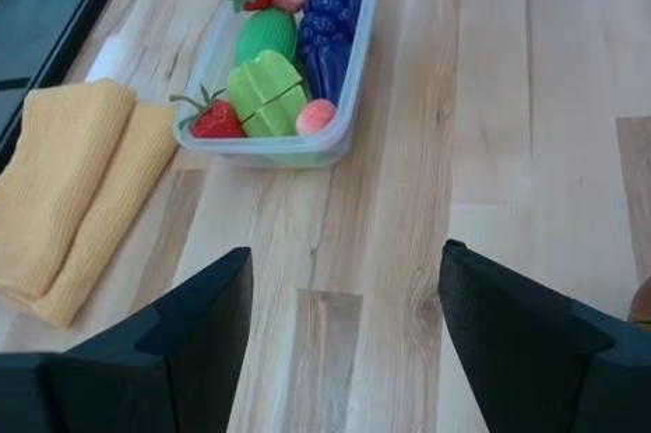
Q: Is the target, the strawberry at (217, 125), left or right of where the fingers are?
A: left
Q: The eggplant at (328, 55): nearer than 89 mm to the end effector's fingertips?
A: Nope
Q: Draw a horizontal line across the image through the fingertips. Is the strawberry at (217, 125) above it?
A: Yep
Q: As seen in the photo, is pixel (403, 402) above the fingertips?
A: Nope
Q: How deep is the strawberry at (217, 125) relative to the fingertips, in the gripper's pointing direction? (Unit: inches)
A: 7
